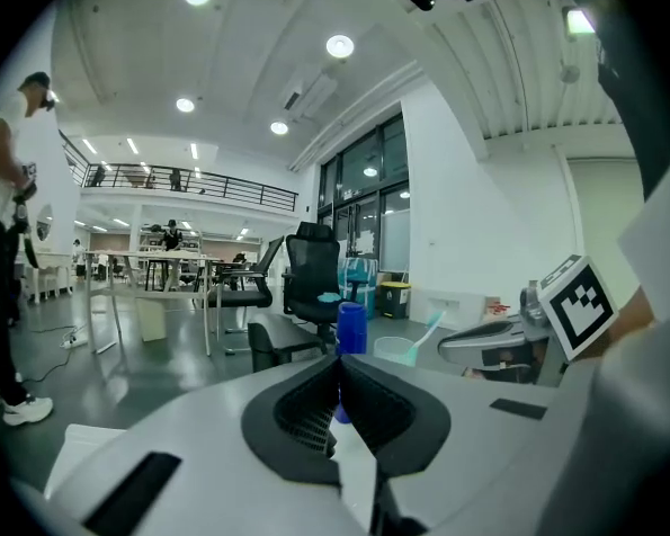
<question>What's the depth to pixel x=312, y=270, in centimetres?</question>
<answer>around 143.7 centimetres</answer>
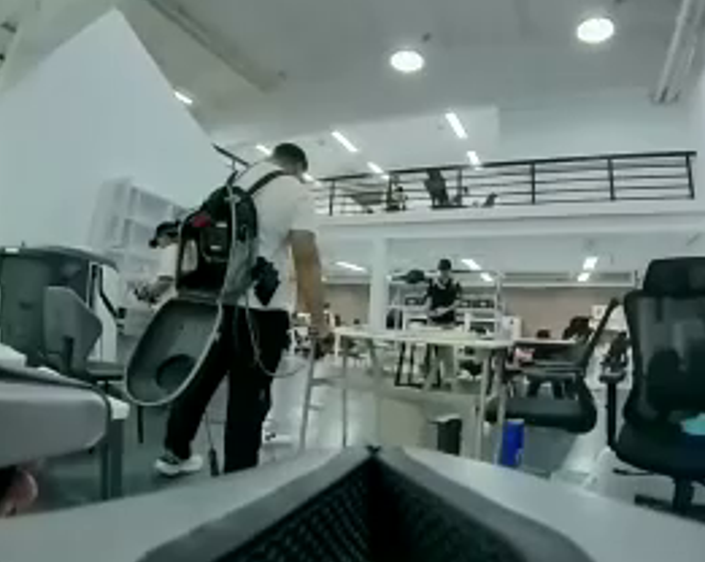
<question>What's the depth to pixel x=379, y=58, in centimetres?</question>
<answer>around 628.7 centimetres</answer>
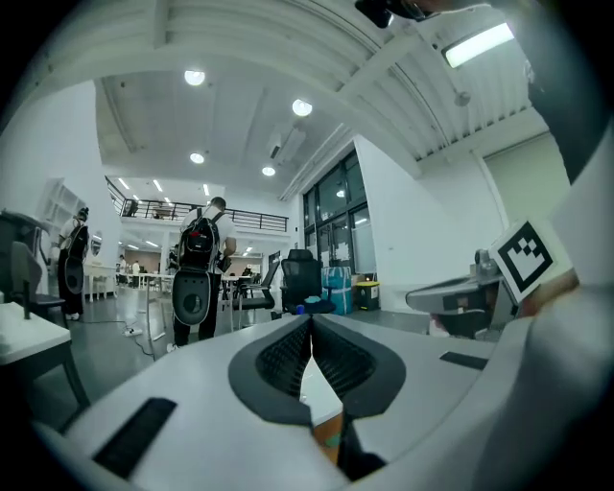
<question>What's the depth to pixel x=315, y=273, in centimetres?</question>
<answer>around 190.4 centimetres</answer>
